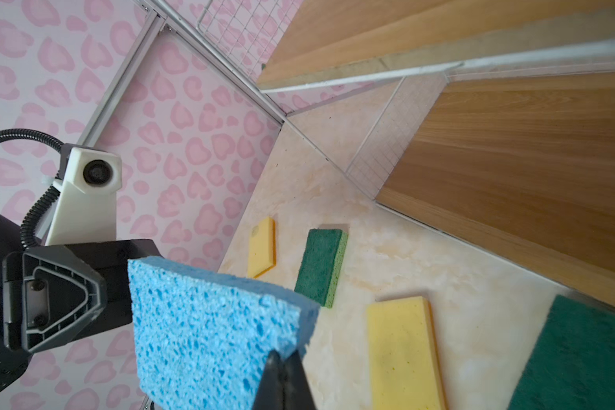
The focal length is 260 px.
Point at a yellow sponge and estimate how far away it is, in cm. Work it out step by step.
Location: (405, 375)
Edges: (370, 374), (438, 364)
Apparent size = √((438 - 370)² + (374 - 364)²) = 69 px
True size ≈ 7.1 cm
Depth = focal length × true size / apparent size = 260 × 7.1 / 69 = 26.8 cm
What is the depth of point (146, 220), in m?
0.697
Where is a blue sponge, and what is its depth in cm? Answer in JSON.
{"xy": [211, 322], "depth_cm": 10.5}
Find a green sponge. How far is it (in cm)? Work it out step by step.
Location: (319, 269)
Edges: (301, 261), (340, 270)
Apparent size = √((340 - 301)² + (270 - 261)²) = 40 px
True size ≈ 6.8 cm
Depth = focal length × true size / apparent size = 260 × 6.8 / 40 = 44.2 cm
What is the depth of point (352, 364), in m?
0.334
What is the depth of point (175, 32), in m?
0.672
